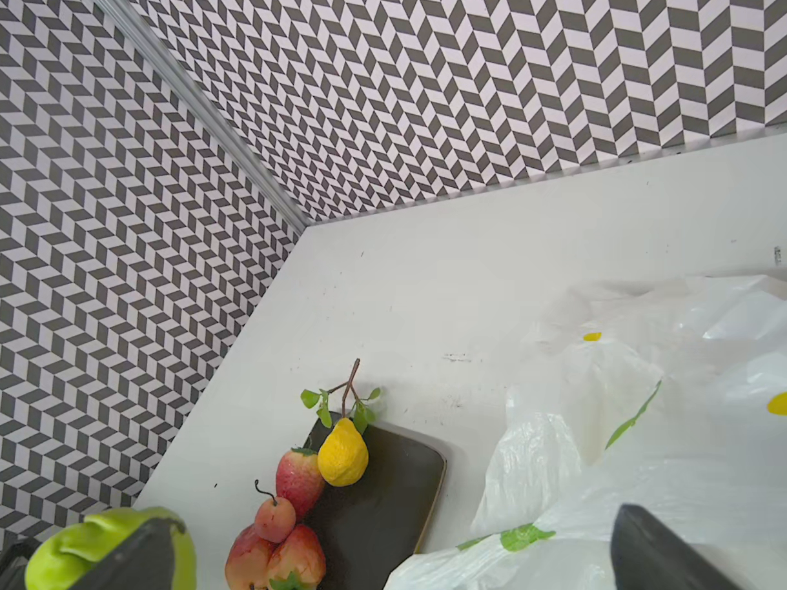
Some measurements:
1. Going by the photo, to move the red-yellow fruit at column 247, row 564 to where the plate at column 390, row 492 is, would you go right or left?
Right
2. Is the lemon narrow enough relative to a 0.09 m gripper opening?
Yep
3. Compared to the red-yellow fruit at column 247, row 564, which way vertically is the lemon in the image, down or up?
Up
